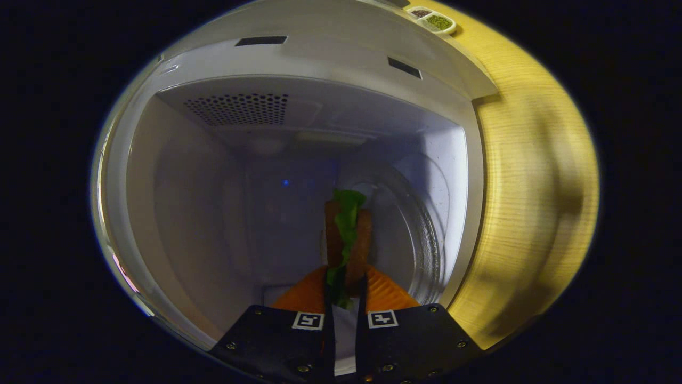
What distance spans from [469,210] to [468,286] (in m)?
0.113

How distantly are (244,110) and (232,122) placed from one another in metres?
0.029

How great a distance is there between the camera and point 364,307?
7.2 centimetres

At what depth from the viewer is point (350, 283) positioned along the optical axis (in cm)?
10.5

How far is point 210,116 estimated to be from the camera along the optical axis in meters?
0.069

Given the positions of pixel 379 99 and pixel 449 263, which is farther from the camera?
pixel 449 263

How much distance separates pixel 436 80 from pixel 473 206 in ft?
0.332

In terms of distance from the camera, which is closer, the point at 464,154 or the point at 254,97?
the point at 254,97

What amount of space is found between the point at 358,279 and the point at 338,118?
122 mm

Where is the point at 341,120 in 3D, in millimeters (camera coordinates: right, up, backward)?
(0, 54, -98)

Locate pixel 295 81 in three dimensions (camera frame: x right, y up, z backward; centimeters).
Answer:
(-1.8, 5.1, -5.1)

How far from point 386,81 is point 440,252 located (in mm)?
134

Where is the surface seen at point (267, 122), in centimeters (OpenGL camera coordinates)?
(-4.9, 5.5, -9.5)

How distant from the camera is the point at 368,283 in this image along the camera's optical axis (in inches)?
3.81

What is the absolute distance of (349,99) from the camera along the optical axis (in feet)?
0.225

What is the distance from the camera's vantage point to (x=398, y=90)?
6.3 cm

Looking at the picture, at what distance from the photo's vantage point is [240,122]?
0.295ft

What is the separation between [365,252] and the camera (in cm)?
11.1

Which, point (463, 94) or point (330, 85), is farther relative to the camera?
point (463, 94)

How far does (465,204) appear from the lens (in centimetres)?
9.3

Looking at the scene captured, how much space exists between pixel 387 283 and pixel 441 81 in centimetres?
15.6
